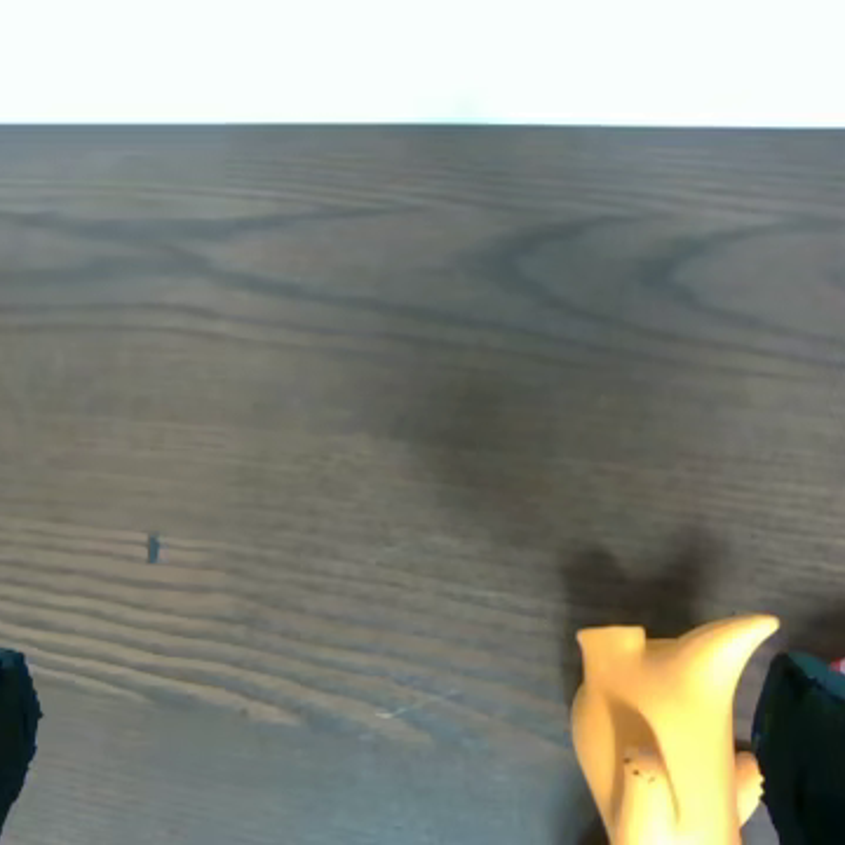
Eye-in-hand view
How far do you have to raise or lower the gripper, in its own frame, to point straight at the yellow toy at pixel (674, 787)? 15.1 centimetres down
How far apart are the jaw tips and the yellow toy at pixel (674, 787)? approx. 21.0 centimetres
